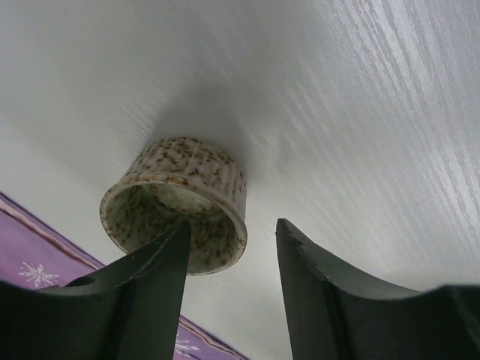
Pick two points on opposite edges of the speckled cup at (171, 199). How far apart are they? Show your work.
Actual size: about 6.0 cm
Opposite edges: (118, 182), (244, 223)
Size in the image = sqrt((244 - 118)^2 + (223 - 182)^2) = 133 px
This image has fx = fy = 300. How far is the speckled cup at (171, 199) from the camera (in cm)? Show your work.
Depth = focal length * actual size / size in the image = 300 * 6.0 / 133 = 13.5 cm
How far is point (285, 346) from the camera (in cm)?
31.8
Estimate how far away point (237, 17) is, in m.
0.116
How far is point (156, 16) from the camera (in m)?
0.119
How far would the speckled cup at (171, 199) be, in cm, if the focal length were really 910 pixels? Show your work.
Depth = focal length * actual size / size in the image = 910 * 6.0 / 133 = 41.1 cm
